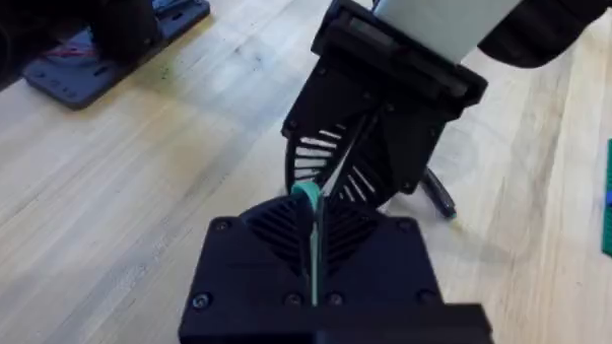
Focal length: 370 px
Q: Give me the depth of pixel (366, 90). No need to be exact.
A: It's roughly 21 cm from the lens.
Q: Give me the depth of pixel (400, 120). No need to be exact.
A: It's roughly 21 cm from the lens.
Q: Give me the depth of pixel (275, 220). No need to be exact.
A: It's roughly 16 cm from the lens.
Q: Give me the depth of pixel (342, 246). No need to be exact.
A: It's roughly 14 cm from the lens.
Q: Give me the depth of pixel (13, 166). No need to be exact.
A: It's roughly 31 cm from the lens.
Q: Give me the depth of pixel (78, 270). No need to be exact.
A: It's roughly 27 cm from the lens.
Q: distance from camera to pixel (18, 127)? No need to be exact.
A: Looks like 33 cm.
